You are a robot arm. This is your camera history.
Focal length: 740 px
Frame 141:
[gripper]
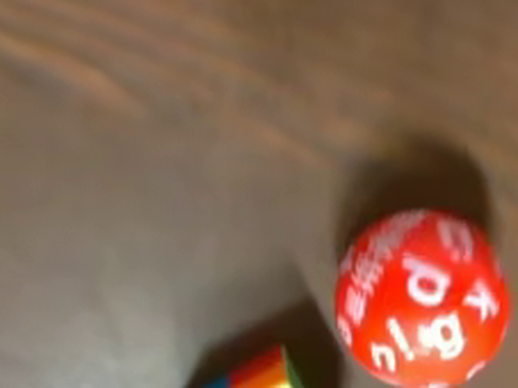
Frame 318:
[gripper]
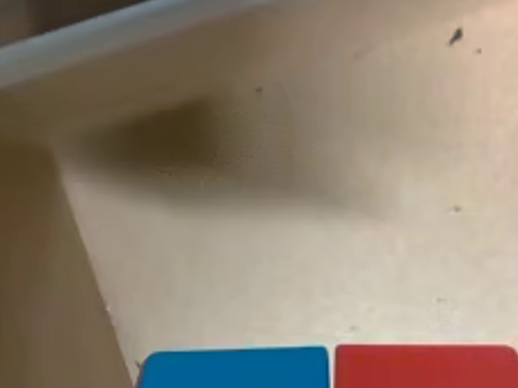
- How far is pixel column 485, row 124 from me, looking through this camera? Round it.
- 0.21 m
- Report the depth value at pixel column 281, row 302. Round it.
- 0.22 m
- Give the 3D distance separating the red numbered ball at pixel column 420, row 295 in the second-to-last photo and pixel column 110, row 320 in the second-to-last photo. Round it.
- 0.13 m
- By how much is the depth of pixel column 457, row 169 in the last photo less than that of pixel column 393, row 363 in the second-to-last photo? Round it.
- 0.03 m
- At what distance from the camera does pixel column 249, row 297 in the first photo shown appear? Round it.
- 0.30 m
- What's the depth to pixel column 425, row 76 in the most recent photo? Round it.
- 0.21 m
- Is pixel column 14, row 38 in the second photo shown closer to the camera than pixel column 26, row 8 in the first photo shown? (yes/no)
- yes
